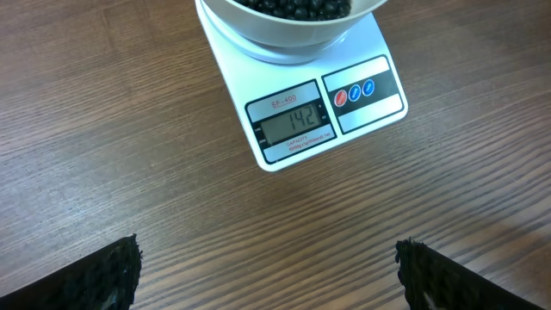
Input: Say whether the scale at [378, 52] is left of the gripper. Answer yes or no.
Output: no
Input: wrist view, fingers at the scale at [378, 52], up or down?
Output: up
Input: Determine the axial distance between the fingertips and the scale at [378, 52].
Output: 200mm
